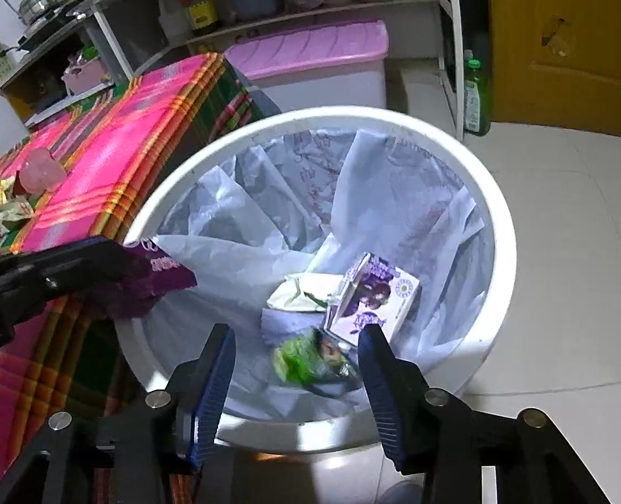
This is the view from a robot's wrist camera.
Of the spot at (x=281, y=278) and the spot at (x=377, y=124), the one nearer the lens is the spot at (x=377, y=124).
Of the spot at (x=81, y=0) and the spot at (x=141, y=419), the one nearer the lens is the spot at (x=141, y=419).
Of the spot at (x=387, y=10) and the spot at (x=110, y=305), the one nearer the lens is the spot at (x=110, y=305).
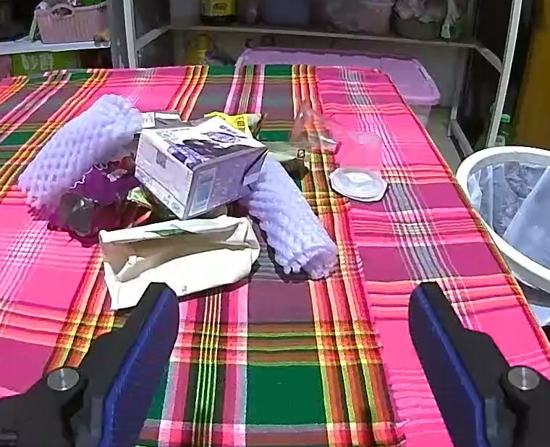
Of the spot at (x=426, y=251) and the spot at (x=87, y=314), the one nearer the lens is the spot at (x=87, y=314).
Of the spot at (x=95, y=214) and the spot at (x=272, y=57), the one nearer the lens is the spot at (x=95, y=214).
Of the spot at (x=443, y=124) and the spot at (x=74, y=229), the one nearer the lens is the spot at (x=74, y=229).
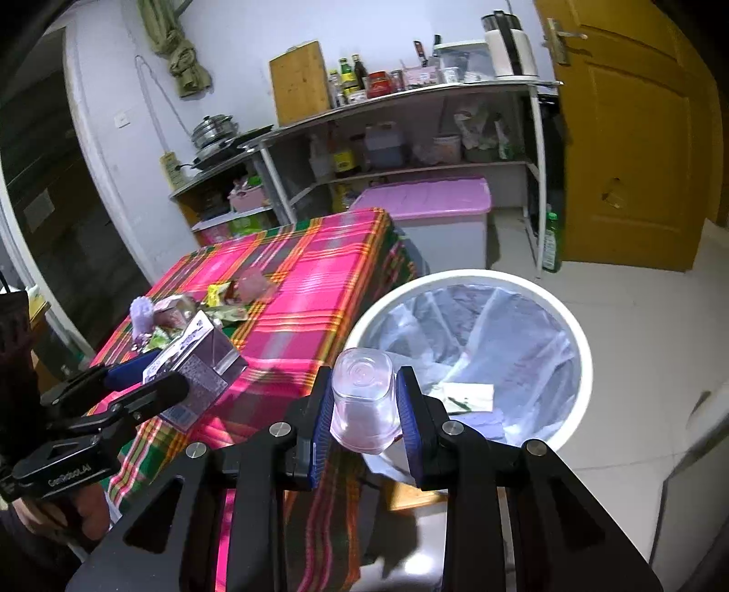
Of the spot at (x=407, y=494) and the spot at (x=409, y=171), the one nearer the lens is the spot at (x=407, y=494).
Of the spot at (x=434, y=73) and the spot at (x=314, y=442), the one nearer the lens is the spot at (x=314, y=442).
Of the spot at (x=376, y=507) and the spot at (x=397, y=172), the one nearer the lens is the spot at (x=376, y=507).
